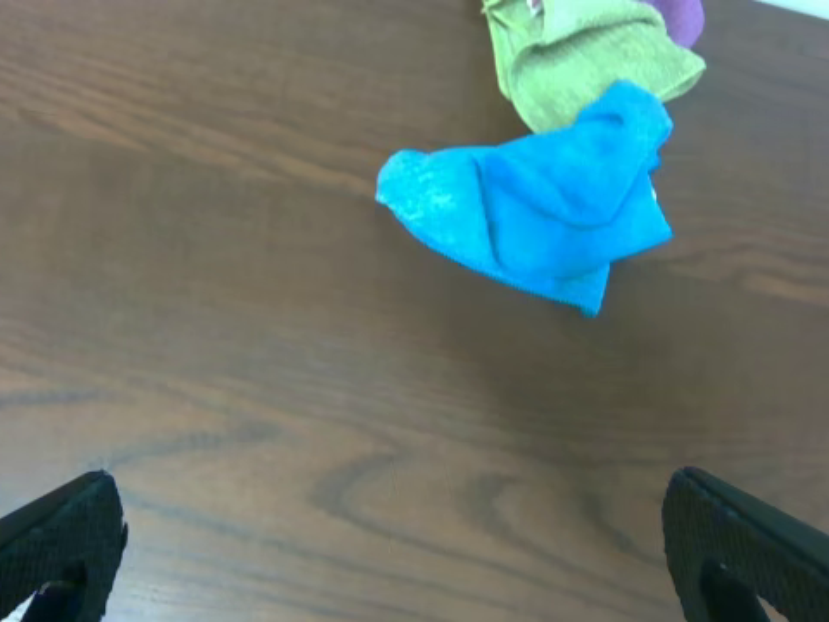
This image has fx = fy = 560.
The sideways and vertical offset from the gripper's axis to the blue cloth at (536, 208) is 11 cm to the right and 3 cm down.
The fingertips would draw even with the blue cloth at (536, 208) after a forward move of 34 cm.
